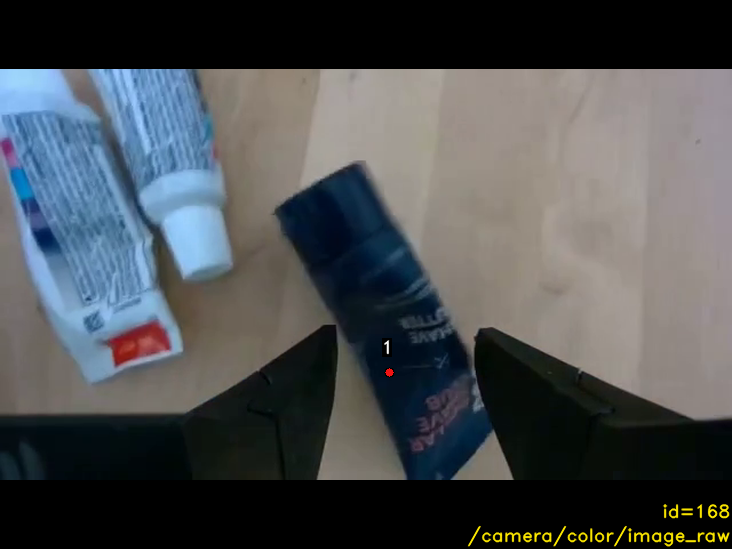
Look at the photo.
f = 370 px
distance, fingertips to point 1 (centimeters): 1.2
